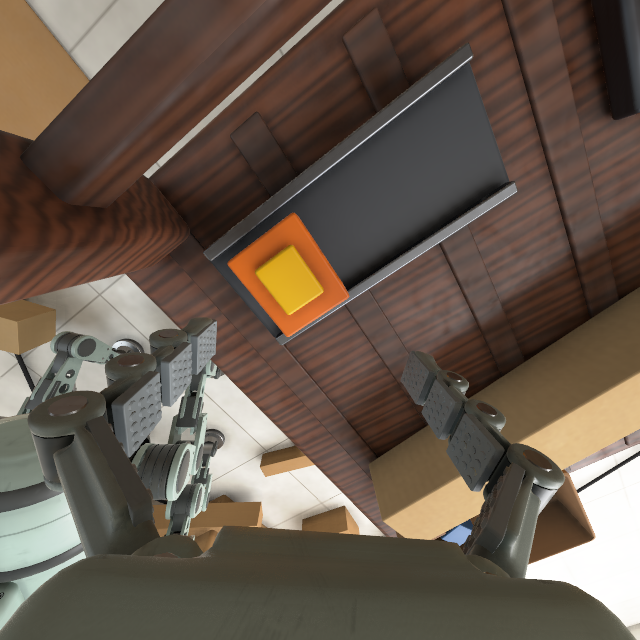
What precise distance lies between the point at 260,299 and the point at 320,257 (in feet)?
0.148

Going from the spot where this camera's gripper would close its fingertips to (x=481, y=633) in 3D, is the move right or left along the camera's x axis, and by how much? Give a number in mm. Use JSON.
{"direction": "right", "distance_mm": 24}

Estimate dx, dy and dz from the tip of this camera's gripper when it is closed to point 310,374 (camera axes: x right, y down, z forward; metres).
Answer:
(-0.008, 0.044, 0.134)

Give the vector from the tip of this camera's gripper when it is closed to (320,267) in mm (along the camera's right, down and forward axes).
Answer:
(4, -51, -3)

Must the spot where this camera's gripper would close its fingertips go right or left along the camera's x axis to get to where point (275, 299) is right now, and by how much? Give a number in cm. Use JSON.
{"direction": "left", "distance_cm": 2.4}

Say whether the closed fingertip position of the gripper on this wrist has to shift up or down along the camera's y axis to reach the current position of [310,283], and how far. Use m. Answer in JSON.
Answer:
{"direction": "up", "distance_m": 0.041}

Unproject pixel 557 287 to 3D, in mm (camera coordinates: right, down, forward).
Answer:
(250, -34, 256)

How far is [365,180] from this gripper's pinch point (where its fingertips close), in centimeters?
13.9

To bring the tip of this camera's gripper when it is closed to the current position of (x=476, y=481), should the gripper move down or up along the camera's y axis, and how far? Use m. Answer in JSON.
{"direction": "down", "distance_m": 0.040}

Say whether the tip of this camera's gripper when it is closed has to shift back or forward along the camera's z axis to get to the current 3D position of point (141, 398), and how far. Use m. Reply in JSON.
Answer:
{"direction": "back", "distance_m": 0.069}

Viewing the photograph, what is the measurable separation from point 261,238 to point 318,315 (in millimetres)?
57

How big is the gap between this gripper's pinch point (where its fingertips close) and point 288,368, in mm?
135

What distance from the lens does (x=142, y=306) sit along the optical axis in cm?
75.7

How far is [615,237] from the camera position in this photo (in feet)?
0.785

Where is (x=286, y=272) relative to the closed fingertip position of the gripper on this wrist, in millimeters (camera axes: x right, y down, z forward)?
(-16, -47, -7)

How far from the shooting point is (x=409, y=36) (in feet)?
0.593

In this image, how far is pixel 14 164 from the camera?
101 mm

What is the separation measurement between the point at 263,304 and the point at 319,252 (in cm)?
4.7

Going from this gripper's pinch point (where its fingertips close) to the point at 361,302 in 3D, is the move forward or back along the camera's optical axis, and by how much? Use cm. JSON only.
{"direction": "forward", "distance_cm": 10.1}

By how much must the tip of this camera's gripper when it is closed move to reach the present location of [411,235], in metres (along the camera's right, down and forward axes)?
(0.080, -0.090, 0.056)
